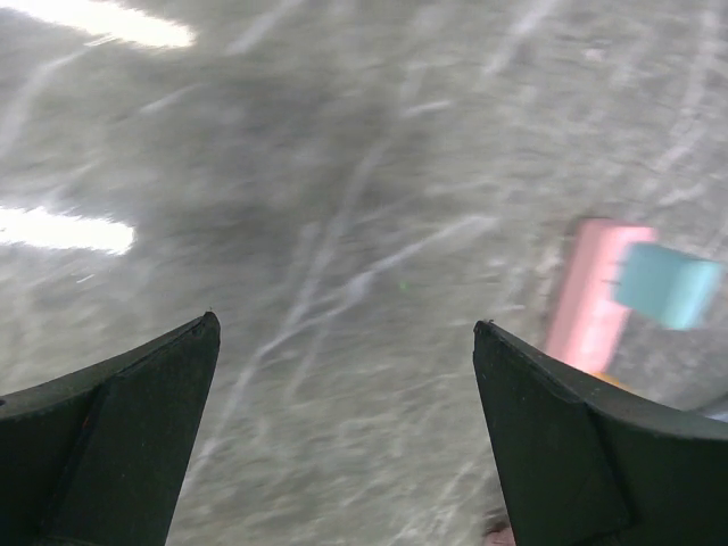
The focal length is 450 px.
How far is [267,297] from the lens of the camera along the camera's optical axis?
23.6cm

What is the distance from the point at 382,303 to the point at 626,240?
6.20 inches

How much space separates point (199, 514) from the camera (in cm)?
27.6

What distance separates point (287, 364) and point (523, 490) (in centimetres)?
17.4

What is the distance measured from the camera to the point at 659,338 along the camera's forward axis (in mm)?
377

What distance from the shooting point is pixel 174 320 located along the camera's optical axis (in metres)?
0.223

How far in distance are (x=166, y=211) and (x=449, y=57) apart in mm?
156

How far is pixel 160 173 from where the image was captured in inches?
7.68

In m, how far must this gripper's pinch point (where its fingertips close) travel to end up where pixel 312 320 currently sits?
0.104

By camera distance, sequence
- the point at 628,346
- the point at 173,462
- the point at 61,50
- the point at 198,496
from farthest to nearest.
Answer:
the point at 628,346, the point at 198,496, the point at 61,50, the point at 173,462

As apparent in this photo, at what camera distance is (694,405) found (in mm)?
444

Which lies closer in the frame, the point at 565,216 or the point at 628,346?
the point at 565,216

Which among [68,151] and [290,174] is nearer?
[68,151]

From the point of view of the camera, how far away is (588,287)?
0.946 ft

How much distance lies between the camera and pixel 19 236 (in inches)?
7.29

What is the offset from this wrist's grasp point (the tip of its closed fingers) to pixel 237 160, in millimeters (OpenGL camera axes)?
(-52, 71, -55)

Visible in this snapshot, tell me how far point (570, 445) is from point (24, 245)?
215 millimetres

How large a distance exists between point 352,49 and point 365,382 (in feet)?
0.618

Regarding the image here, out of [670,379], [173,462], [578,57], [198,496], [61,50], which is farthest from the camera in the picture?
[670,379]

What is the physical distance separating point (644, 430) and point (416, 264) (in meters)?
0.202

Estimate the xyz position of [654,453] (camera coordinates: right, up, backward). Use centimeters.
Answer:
(3.7, -2.2, -5.6)

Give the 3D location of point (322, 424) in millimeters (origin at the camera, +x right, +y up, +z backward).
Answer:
(-25, -95, -282)

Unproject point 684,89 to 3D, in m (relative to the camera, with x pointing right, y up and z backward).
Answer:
(0.206, 0.119, -0.282)

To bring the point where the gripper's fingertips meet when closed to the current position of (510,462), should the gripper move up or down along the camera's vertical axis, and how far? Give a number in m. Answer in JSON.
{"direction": "down", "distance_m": 0.029}

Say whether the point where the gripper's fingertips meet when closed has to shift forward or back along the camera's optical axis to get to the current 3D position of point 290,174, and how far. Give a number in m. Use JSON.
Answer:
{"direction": "forward", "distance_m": 0.066}

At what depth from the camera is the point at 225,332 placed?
0.235 meters

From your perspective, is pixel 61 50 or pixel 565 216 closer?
pixel 61 50
